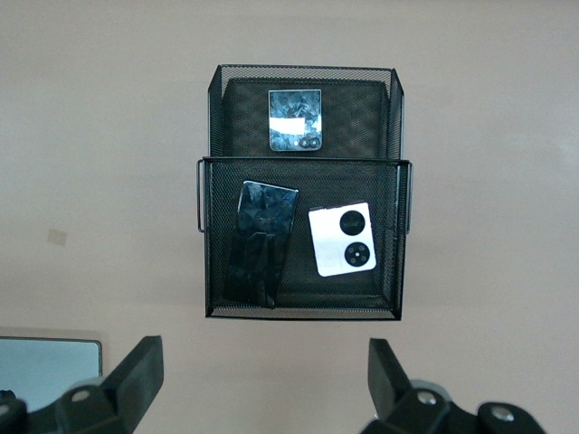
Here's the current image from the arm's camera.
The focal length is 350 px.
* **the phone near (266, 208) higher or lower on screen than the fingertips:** higher
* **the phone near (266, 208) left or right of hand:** left
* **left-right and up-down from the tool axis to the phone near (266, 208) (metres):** left: 0.02, then up: 0.04
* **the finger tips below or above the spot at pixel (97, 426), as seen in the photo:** above
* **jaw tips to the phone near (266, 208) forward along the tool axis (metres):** 0.28
